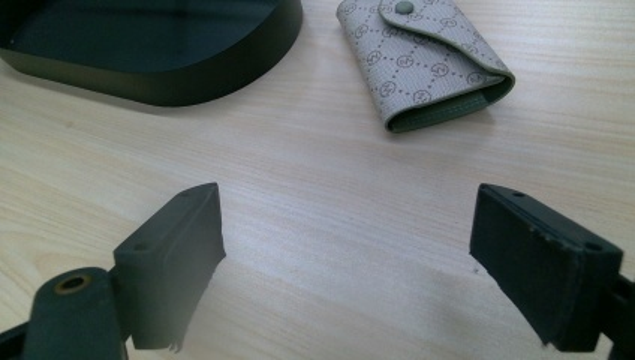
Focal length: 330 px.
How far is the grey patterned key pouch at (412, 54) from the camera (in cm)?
16.5
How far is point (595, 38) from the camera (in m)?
0.181
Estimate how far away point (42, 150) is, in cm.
21.6
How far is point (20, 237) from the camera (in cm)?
18.2
